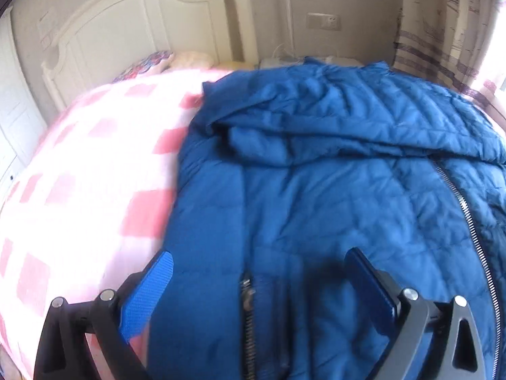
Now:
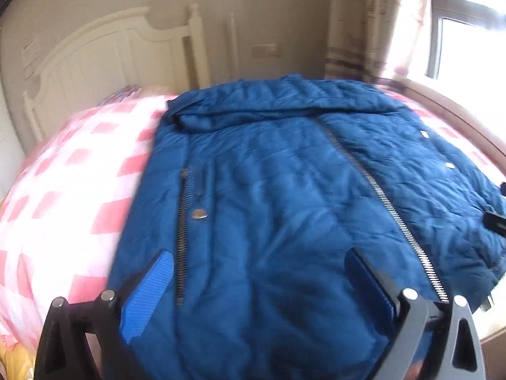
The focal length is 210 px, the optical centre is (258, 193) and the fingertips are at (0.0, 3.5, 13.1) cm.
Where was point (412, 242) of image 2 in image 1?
out of view
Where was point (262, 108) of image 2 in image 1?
[377, 138]
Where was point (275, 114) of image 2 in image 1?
[393, 150]
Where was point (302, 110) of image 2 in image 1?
[429, 149]
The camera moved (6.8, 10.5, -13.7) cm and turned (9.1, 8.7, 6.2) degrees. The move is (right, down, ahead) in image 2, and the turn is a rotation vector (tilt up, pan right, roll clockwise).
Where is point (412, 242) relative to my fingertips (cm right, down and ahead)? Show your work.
Match in image 1: out of view, so can't triangulate
Depth by eye: about 13.6 cm
Right of the camera: about 12.8 cm
Down from the camera: about 4.0 cm
From the fingertips = (right, down, depth) - fingertips = (12.8, 4.0, 13.6) - (0.0, 3.5, 13.1) = (12.8, 0.5, 0.5) cm
Between the fingers? no
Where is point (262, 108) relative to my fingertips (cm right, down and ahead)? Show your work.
Match in image 1: (377, 138)
Lens distortion: too large to triangulate
Depth by eye: about 31.7 cm
Right of the camera: about 0.6 cm
Down from the camera: about -13.6 cm
From the fingertips = (right, down, depth) - fingertips = (0.6, -13.6, 31.7) - (0.0, 3.5, 13.1) = (0.6, -17.1, 18.6) cm
Between the fingers? no
